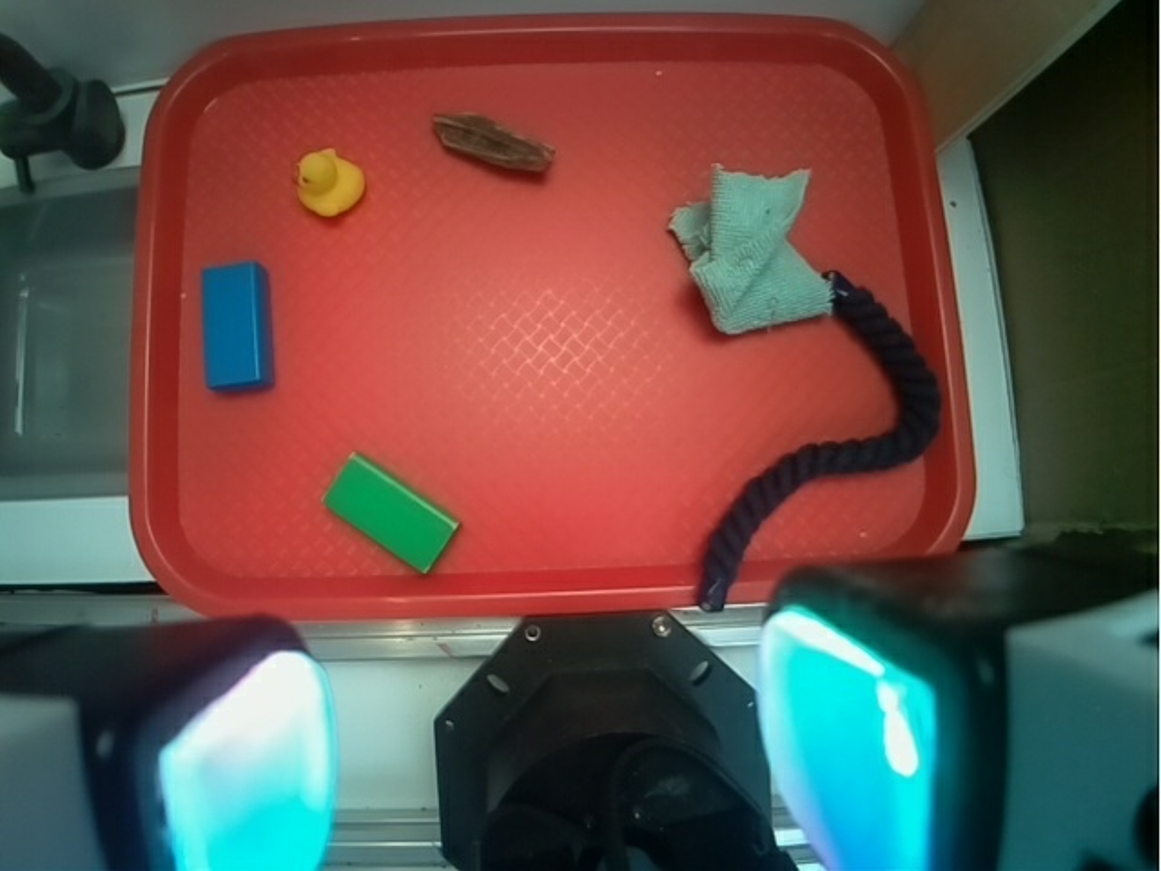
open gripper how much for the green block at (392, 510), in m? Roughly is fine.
Around 0.03 metres, I'd say.
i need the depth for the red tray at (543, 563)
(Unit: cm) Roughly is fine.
Its depth is about 30 centimetres.
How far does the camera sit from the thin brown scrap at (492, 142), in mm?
I'd estimate 308 millimetres.
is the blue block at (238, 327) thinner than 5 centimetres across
Yes
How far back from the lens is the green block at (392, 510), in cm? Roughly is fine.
Around 29 centimetres.
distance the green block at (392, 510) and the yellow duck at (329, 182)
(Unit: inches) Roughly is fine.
Straight line: 7 inches.
